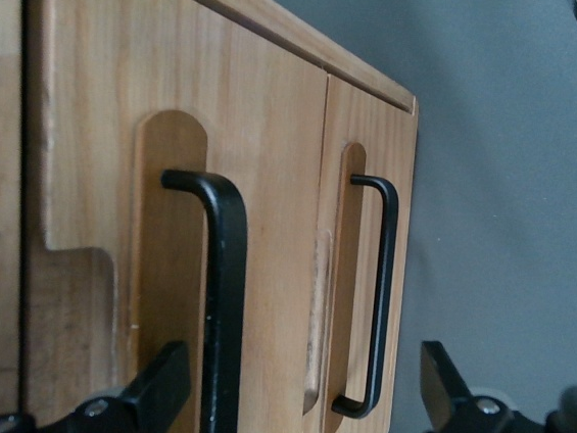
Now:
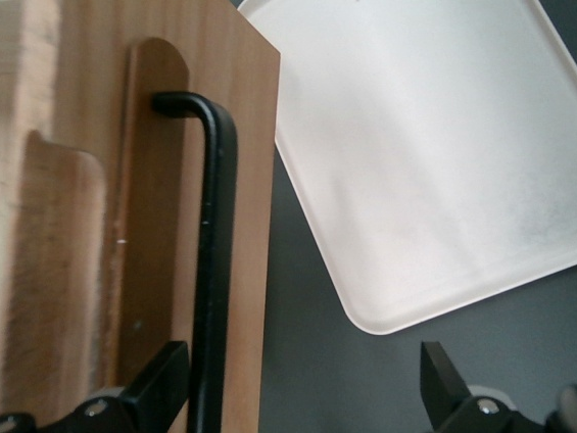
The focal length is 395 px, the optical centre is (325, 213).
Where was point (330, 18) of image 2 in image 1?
out of view
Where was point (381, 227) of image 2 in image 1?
out of view
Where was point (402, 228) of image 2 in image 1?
out of view
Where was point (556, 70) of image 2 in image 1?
out of view
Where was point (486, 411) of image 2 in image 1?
on the gripper
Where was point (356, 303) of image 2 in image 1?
out of view
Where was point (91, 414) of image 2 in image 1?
on the gripper
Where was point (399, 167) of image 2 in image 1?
out of view
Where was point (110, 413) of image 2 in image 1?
on the gripper
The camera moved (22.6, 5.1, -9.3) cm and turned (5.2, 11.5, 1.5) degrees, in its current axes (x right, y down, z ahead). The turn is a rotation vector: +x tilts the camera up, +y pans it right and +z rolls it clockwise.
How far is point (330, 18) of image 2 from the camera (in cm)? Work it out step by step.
In image 1: out of view, so can't triangulate
Depth by eye ~ 39.9 cm
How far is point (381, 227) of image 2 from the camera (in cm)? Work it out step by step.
In image 1: out of view, so can't triangulate
Depth by eye ~ 37.9 cm
